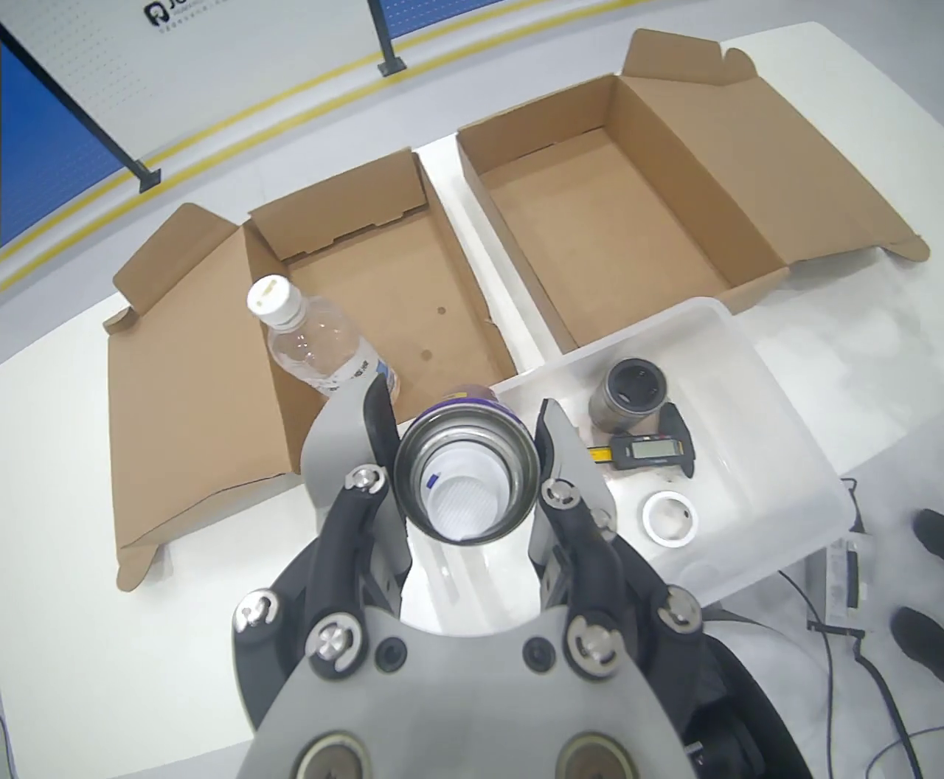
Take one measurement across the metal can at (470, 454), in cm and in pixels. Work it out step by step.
Actual span ≈ 4.4 cm
Edges: (454, 544), (480, 399)
Span in the image = √((480 - 454)² + (544 - 399)²) = 147 px
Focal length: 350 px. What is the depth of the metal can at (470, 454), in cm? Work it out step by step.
Depth = focal length × actual span / span in the image = 350 × 4.4 / 147 = 10.5 cm
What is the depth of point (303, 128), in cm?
174.5
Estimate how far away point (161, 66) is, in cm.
146.1
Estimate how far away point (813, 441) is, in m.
0.236
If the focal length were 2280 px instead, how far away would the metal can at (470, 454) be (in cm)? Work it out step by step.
Depth = focal length × actual span / span in the image = 2280 × 4.4 / 147 = 68.2 cm
